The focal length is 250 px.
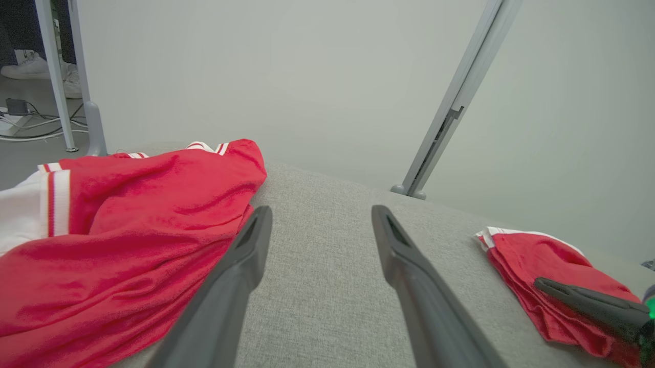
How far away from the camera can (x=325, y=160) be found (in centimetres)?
75.8

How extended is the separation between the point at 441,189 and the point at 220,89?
701 millimetres

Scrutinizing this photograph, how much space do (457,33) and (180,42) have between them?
676 mm

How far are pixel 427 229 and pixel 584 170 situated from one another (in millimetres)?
720

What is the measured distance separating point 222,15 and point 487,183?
0.848m

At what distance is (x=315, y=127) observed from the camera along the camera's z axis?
712mm

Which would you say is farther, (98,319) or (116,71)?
(116,71)

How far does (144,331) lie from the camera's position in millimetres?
150

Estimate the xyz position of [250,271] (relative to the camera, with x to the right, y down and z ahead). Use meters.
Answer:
(-0.023, 0.029, 0.079)

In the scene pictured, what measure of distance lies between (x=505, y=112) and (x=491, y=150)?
0.107 m

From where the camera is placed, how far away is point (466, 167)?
2.403ft

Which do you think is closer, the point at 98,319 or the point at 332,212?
the point at 98,319

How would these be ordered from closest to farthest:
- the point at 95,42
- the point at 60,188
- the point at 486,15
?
the point at 60,188, the point at 486,15, the point at 95,42

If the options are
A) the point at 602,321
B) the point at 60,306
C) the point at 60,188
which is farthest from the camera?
the point at 602,321

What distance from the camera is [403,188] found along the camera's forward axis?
2.560ft

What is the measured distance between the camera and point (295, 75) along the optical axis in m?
0.652

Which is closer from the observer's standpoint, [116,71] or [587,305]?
[587,305]

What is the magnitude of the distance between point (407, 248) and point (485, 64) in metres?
0.701

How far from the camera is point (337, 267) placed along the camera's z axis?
235 mm

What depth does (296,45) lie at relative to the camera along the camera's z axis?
61.9cm

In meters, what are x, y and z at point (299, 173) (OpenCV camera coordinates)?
(-0.042, -0.006, 0.404)

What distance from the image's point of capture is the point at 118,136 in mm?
775

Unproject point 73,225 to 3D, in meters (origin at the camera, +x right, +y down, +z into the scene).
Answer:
(-0.180, 0.035, 0.175)
